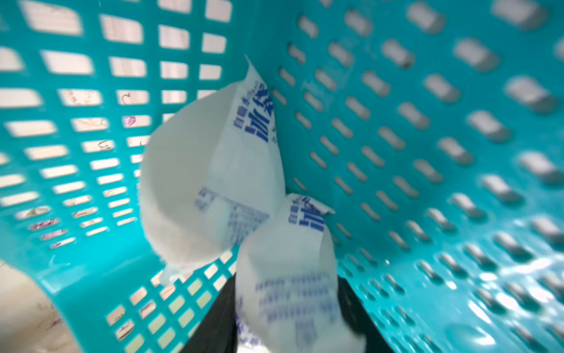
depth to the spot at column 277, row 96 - 0.088 m
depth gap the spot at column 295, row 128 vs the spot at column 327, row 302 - 0.022 m
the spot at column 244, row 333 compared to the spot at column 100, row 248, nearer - The spot at column 244, row 333
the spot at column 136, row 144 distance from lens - 0.089 m
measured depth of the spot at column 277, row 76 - 0.084 m
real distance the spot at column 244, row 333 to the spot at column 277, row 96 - 0.087 m
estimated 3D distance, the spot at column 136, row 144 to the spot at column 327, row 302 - 0.099 m
